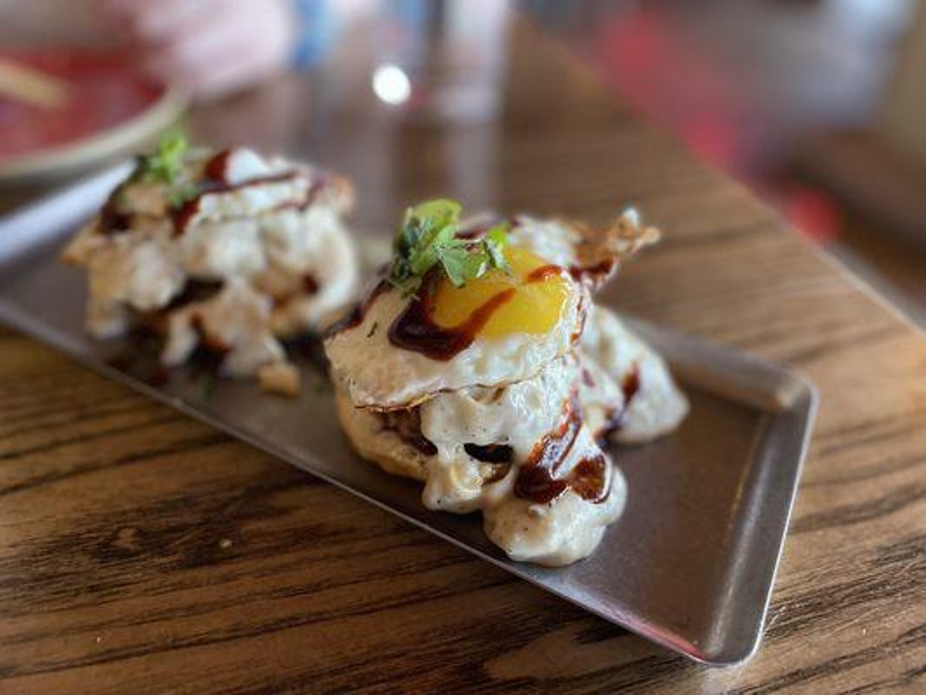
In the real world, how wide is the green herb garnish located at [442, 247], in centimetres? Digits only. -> 3.4
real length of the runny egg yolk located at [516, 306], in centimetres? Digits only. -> 4.1
